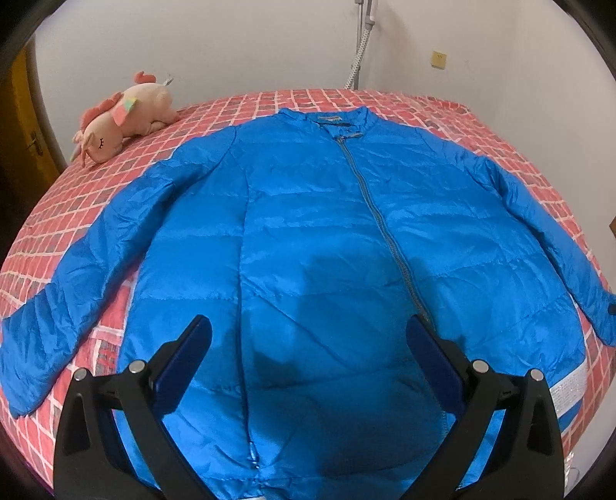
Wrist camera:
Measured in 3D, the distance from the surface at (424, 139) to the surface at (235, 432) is 47 cm.
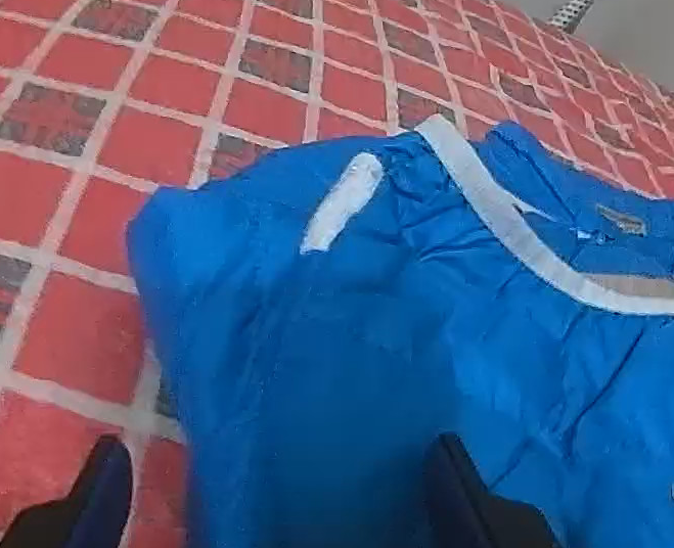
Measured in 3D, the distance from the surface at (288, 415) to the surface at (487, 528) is 6 cm.
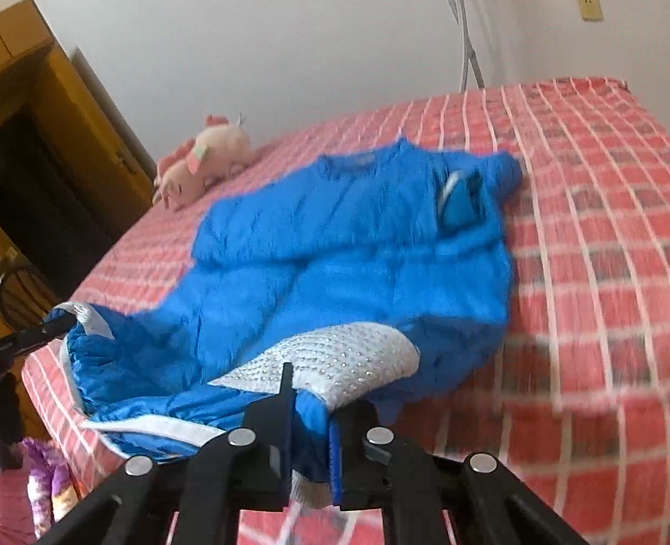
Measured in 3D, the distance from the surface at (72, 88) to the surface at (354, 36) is 173 cm.
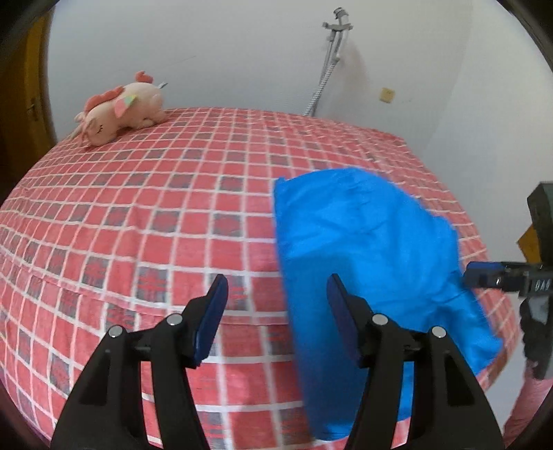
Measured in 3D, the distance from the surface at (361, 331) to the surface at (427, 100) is 162 cm.
